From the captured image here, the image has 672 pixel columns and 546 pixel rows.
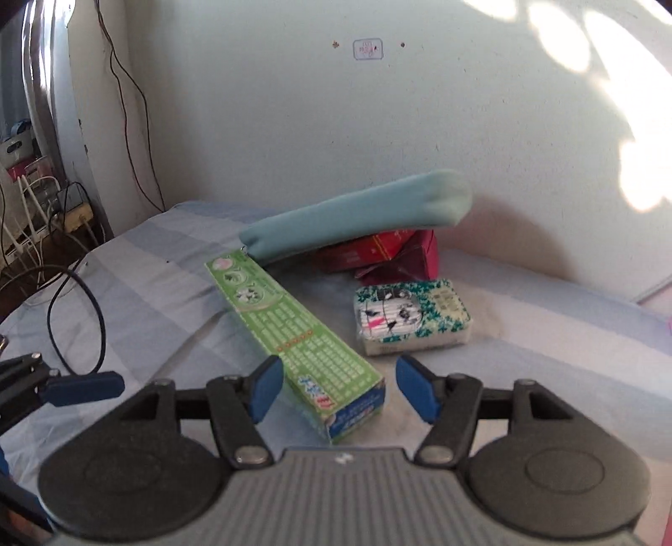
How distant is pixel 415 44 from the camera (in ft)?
0.707

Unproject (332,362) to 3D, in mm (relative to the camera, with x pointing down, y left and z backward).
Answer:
(34, 6, -143)

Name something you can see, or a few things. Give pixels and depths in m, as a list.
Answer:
- green carton (294,349): 0.153 m
- long pale blue fabric pouch (357,219): 0.200 m
- striped cloth (546,336): 0.194 m
- small tissue pack (410,321): 0.187 m
- crumpled dark red packet (392,251): 0.224 m

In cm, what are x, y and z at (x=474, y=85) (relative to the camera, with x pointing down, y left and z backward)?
(-17.9, -11.4, -21.4)

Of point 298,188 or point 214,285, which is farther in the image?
point 298,188

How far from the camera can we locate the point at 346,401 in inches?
5.21

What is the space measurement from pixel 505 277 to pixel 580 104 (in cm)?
17.7

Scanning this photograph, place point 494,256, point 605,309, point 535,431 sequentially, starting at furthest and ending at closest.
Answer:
point 494,256 > point 605,309 > point 535,431

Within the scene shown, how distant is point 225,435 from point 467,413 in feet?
0.198

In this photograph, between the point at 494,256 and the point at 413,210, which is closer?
the point at 413,210

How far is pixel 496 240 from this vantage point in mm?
288

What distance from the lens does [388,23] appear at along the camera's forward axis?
0.212 m

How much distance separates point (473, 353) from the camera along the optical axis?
189 millimetres

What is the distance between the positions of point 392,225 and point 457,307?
0.221 ft

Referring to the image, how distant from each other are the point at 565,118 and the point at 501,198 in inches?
4.10

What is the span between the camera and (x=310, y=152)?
34.4cm

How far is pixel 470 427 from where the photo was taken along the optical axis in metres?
0.067

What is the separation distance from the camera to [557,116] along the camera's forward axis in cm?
18.9
